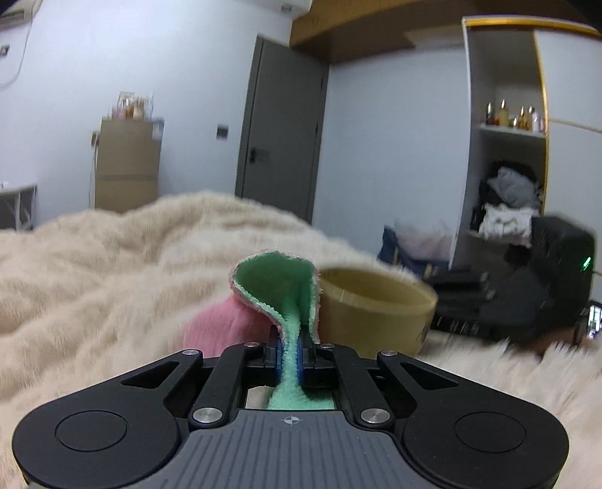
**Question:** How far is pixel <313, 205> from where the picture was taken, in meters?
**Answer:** approx. 2.561 meters

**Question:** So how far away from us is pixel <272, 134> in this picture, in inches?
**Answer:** approx. 84.3 inches

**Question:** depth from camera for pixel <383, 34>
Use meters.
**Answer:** approx. 1.425 meters

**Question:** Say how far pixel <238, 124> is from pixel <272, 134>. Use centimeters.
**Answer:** approx. 30.0 centimeters

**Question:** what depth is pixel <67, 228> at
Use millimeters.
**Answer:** approx. 815 millimeters

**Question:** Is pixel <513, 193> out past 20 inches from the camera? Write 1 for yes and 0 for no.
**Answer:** 1

